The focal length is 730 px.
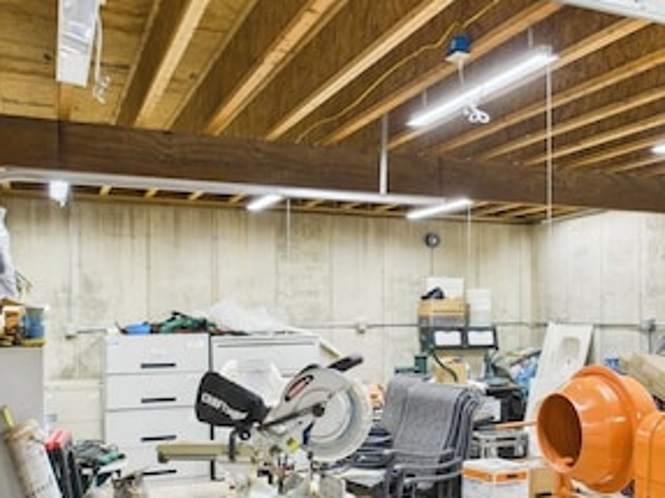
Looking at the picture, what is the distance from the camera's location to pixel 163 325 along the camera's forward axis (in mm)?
7784

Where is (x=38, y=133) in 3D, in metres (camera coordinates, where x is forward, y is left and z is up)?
(4.76, 1.71, 0.65)

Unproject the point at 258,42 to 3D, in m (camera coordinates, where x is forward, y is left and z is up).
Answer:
(3.77, 0.33, 0.97)

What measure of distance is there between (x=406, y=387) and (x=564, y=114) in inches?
108

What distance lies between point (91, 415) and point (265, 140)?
4.15 meters

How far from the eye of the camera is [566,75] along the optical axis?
14.1 feet

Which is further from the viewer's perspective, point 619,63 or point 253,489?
point 619,63

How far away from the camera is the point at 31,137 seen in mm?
4728

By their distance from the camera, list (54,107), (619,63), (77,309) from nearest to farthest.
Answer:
(619,63) → (54,107) → (77,309)

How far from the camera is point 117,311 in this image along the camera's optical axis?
834cm

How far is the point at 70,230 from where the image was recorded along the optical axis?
8.31 metres

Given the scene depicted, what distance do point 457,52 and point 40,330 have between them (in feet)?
8.95

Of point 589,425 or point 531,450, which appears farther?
point 531,450

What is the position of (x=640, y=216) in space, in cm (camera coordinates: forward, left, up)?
(782, -344, 36)

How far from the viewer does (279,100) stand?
4.94 metres

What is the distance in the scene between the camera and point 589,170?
6294 millimetres

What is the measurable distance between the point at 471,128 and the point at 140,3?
248 cm

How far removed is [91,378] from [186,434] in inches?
53.1

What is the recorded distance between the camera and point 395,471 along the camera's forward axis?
205 inches

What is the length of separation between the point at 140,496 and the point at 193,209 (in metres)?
3.90

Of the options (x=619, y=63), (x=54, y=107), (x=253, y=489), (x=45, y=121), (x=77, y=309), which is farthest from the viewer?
(x=77, y=309)

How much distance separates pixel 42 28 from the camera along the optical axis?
4255mm

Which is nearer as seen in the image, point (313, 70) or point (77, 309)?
point (313, 70)
